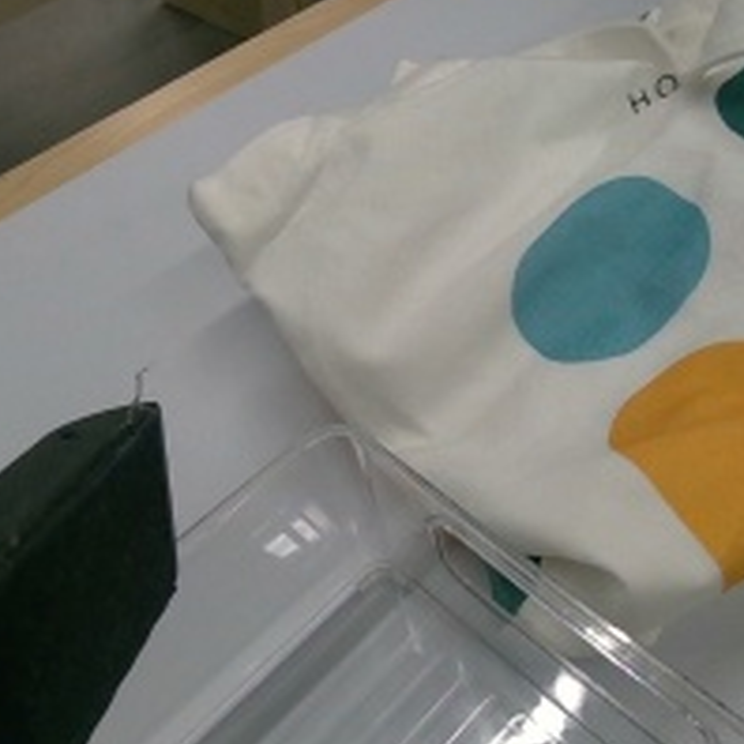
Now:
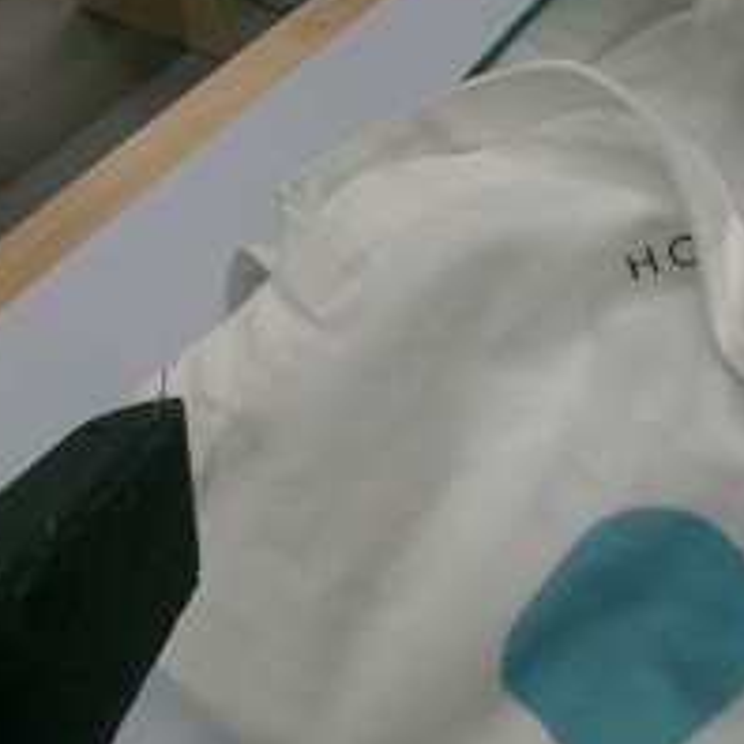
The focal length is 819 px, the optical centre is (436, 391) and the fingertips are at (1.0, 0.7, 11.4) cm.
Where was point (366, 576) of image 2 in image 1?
[423, 237]
